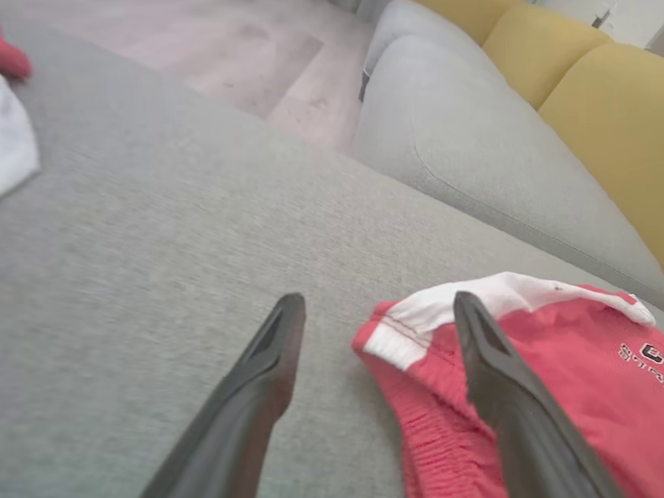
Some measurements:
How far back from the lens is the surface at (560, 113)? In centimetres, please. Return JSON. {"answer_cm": 126.1}
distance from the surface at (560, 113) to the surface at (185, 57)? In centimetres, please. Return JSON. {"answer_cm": 122.4}
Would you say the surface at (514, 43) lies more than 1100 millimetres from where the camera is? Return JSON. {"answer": true}
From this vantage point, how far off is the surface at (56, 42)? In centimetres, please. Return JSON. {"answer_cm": 29.4}
